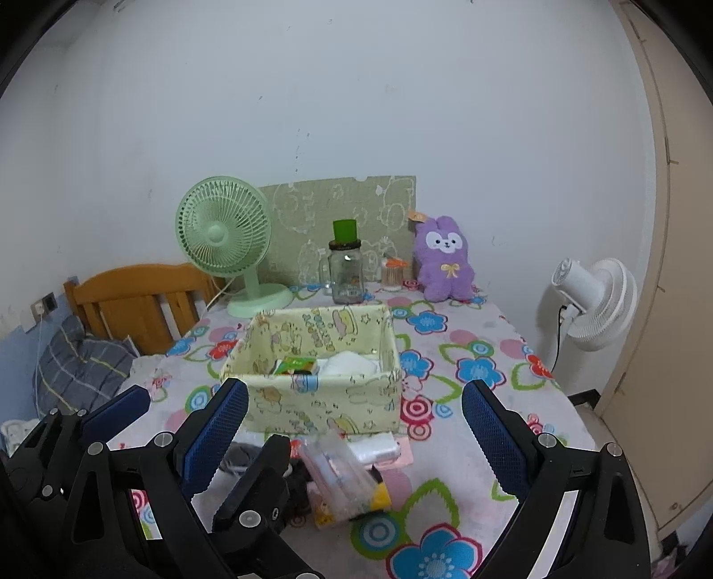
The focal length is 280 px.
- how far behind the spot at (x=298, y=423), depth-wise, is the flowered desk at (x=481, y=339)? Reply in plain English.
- 0.168 meters, approximately.
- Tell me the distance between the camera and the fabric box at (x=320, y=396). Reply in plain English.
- That's 0.266 meters.
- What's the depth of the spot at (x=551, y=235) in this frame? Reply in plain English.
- That's 0.664 meters.
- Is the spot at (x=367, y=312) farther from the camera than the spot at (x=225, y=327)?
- no
